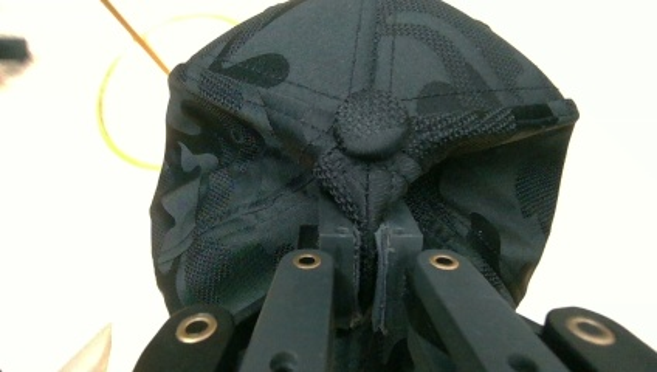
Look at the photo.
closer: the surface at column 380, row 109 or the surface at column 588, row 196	surface at column 380, row 109
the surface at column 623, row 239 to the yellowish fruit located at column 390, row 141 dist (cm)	not visible
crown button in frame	Y
